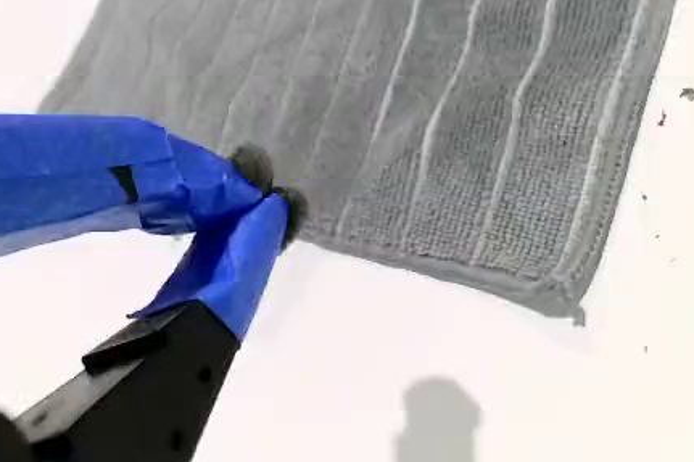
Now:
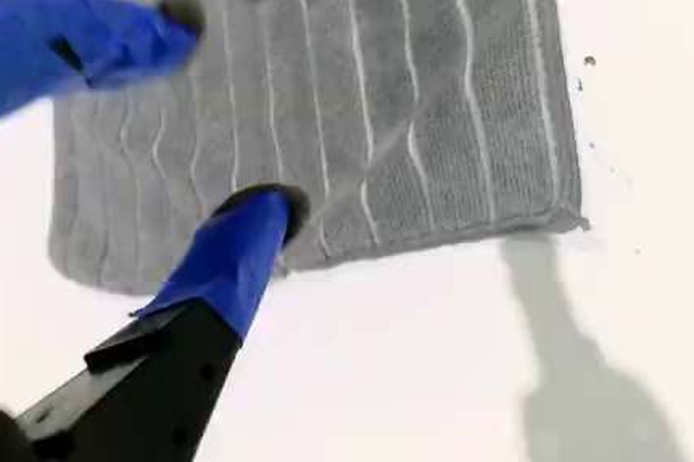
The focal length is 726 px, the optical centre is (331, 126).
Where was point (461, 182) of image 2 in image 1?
[457, 203]
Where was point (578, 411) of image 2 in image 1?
out of view
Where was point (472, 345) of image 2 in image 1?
[384, 396]
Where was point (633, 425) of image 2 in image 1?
out of view
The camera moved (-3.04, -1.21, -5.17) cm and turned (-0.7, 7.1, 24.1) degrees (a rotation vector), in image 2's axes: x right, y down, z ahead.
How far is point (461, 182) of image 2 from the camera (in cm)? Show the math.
Match in image 1: (457, 203)
Lens distortion: small
With the camera's turn undone = (457, 203) rotated by (0.7, -7.1, -24.1) degrees = (387, 154)
Disparity in x = 387 − 461 = -74 px
Pixels from centre = 387 − 331 = 56 px
Depth = (focal length × move right − pixels from centre × move ahead) / disparity = (726 × (-3.04) − 56 × (-5.17)) / (-74) = (-2207.04 − (-289.52)) / (-74) = -1917.52 / (-74) = 25.9 cm
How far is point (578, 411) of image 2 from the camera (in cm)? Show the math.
Match in image 1: out of view, so can't triangulate
Depth by eye ≈ 22.9 cm
